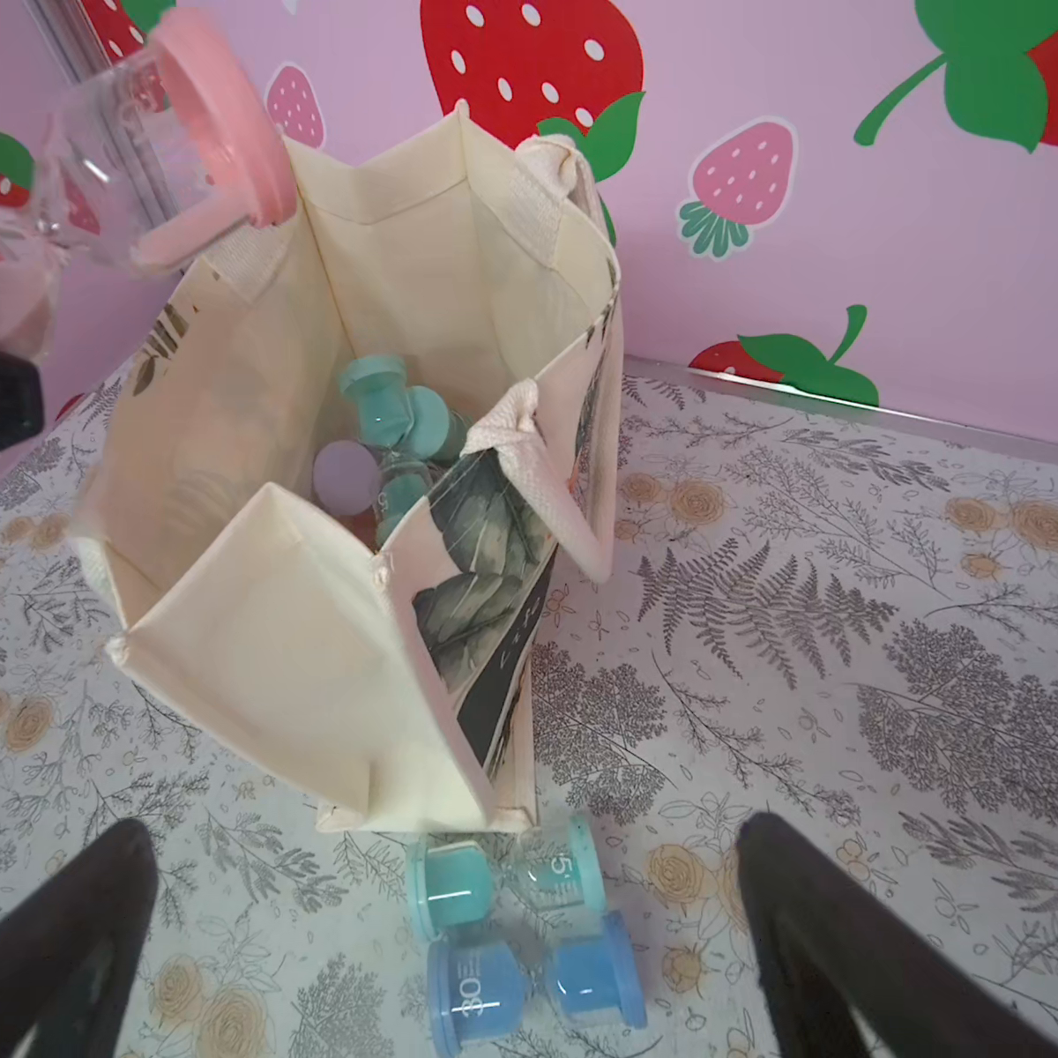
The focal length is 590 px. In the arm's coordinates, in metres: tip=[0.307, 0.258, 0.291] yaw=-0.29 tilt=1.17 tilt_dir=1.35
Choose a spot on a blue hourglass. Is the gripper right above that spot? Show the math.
Blue hourglass: at (529, 985)
Going straight down, the gripper lands at: (531, 991)
Gap right in the picture ≈ -0.002 m
Gap up in the picture ≈ 0.002 m
Picture right, in the arm's axes = (cos(yaw), sin(yaw)) = (cos(-0.29), sin(-0.29)) = (0.958, -0.286)
Picture up, in the arm's axes = (-sin(yaw), cos(yaw)) = (0.286, 0.958)
Move = gap right × picture right + gap up × picture up = -0.002 × (0.958, -0.286) + 0.002 × (0.286, 0.958) = (-0.001, 0.002) m
Target = tip + move = (0.307, 0.258) + (-0.001, 0.002) = (0.306, 0.260) m
Length of the move = √((-0.001)² + 0.002²) = 0.002 m
Lined up (within 0.02 m)? 0.002 < 0.02, so yes
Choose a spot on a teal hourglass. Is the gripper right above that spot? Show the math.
Teal hourglass: at (498, 883)
Going straight down, the gripper lands at: (531, 991)
Gap right in the picture ≈ -0.014 m
Gap up in the picture ≈ 0.045 m
Picture right, in the arm's axes = (cos(yaw), sin(yaw)) = (cos(-0.29), sin(-0.29)) = (0.958, -0.286)
Picture up, in the arm's axes = (-sin(yaw), cos(yaw)) = (0.286, 0.958)
Move = gap right × picture right + gap up × picture up = -0.014 × (0.958, -0.286) + 0.045 × (0.286, 0.958) = (-0.001, 0.047) m
Target = tip + move = (0.307, 0.258) + (-0.001, 0.047) = (0.306, 0.305) m
Length of the move = √((-0.001)² + 0.047²) = 0.047 m
Lined up (within 0.02 m)? 0.047 ≥ 0.02, so no
